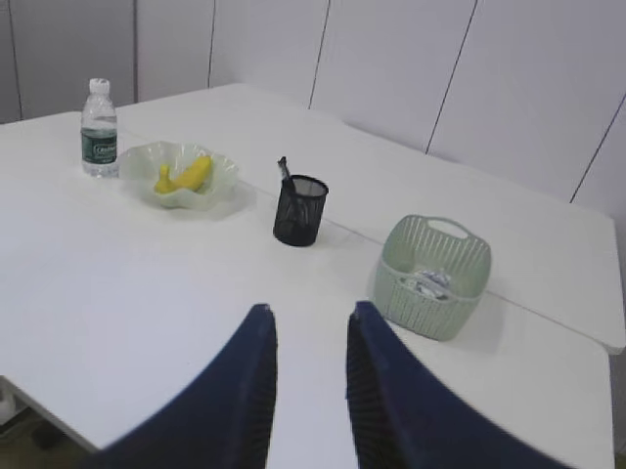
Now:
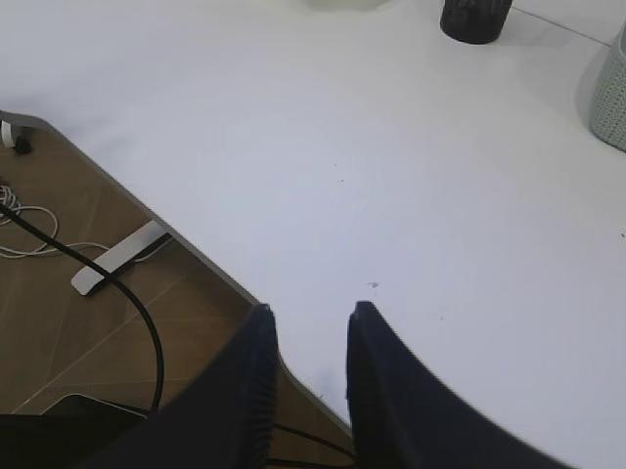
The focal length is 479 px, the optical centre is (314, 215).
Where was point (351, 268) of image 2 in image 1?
hidden
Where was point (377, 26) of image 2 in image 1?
[225, 232]
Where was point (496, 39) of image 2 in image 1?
[313, 243]
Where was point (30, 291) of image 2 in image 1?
out of view
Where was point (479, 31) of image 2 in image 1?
[300, 237]
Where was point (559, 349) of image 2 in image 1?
out of view
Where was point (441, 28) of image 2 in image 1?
[273, 234]
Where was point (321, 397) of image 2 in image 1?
out of view
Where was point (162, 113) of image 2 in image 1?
[36, 307]
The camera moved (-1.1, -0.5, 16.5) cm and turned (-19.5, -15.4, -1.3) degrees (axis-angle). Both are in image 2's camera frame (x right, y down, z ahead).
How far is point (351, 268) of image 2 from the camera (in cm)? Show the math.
In image 1: hidden, so can't triangulate
Depth ≈ 39.4 cm
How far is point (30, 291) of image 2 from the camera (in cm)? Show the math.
In image 1: out of view, so can't triangulate
Depth ≈ 133.5 cm
